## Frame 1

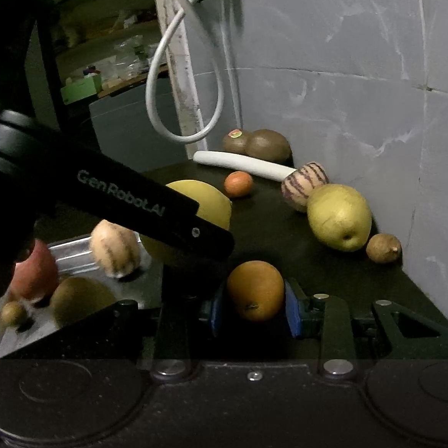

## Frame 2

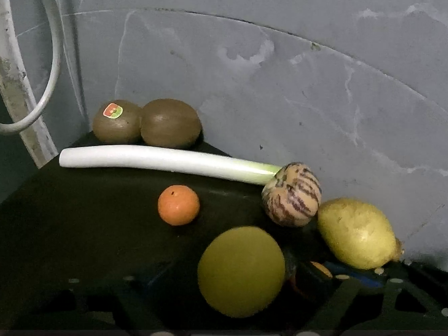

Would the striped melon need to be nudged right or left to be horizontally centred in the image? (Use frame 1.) Left
